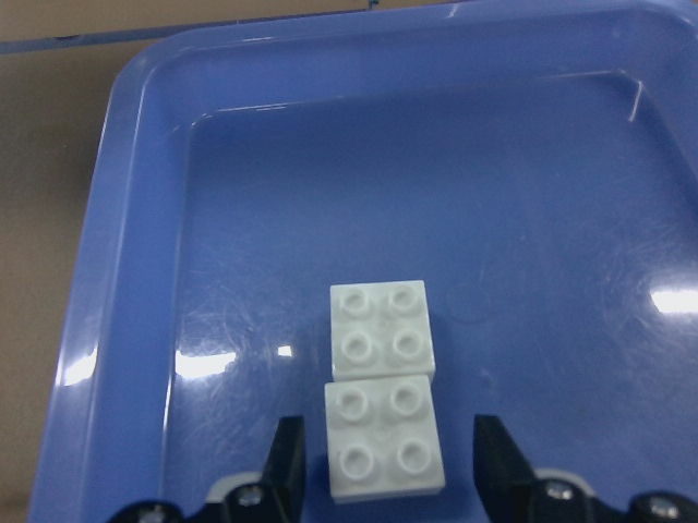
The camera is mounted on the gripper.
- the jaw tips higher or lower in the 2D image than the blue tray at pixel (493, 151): Lower
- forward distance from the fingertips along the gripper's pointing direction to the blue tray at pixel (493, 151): 79 mm
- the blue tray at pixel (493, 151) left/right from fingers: Right 52 mm
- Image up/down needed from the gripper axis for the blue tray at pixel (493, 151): Up
